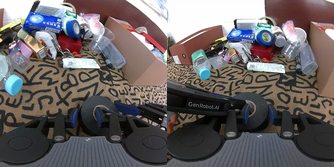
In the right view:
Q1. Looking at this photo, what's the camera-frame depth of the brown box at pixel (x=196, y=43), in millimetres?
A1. 352 millimetres

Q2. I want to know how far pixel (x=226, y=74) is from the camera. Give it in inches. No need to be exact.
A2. 11 inches

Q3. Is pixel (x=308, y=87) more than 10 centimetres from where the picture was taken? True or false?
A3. true

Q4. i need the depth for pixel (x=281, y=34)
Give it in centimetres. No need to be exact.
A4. 28 centimetres

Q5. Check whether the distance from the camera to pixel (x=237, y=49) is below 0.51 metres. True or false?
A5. true

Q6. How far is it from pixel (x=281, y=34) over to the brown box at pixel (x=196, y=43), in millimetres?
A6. 353 millimetres

